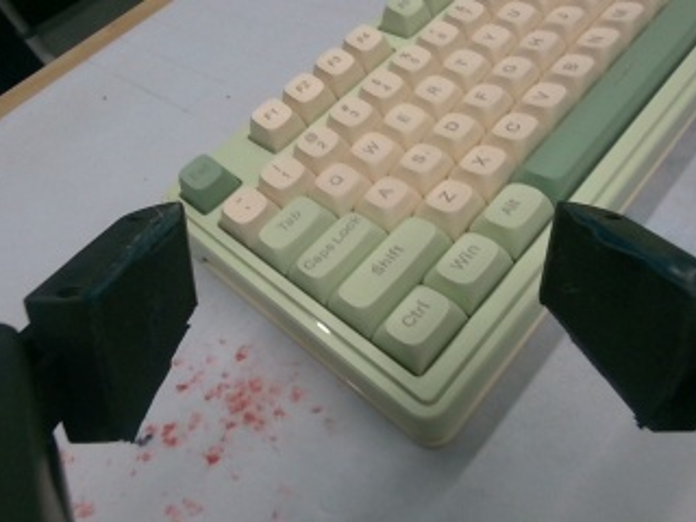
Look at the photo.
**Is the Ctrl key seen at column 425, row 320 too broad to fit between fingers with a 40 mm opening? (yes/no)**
no

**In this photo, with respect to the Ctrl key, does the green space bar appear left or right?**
right

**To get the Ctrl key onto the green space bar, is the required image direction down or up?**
up

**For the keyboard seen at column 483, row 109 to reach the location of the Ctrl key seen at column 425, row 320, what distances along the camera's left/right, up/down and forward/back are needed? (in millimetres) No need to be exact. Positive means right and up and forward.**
(-29, -72, -42)

